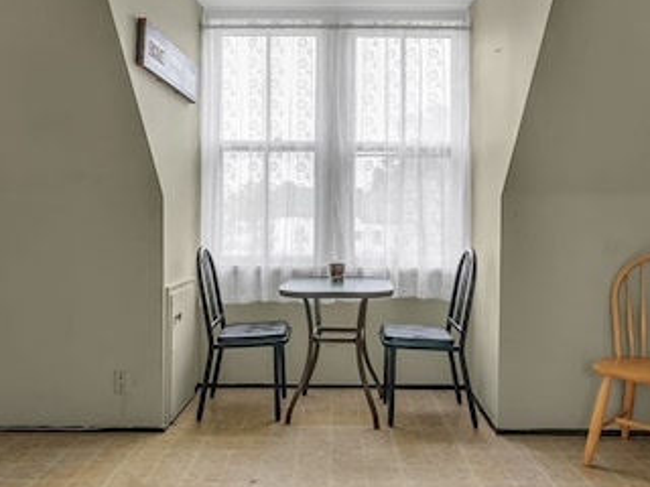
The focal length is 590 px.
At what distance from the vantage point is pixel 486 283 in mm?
3314

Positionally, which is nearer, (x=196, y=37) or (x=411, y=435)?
(x=411, y=435)

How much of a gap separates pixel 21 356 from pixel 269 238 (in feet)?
5.01

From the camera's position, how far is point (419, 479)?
8.28 ft

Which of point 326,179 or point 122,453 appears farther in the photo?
point 326,179

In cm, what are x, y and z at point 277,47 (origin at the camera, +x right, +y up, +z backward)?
(-30, 124, -367)

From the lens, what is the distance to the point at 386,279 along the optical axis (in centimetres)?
370

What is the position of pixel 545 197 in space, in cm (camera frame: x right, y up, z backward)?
(114, 24, -303)

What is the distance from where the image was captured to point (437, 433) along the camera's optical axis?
306 centimetres

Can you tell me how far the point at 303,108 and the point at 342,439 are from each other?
6.51 ft

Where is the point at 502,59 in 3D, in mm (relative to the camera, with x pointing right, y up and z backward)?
(920, 954, -3007)

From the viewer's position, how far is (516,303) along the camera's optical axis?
3.05 m

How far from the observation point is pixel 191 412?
11.0ft

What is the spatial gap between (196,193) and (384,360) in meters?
1.57

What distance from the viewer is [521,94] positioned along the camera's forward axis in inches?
107

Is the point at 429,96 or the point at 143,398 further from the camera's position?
the point at 429,96

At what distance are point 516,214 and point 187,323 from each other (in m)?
1.98

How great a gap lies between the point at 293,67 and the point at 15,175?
68.0 inches

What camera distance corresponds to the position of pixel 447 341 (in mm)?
3135

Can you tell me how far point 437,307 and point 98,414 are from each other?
82.9 inches

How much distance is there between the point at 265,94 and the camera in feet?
12.1
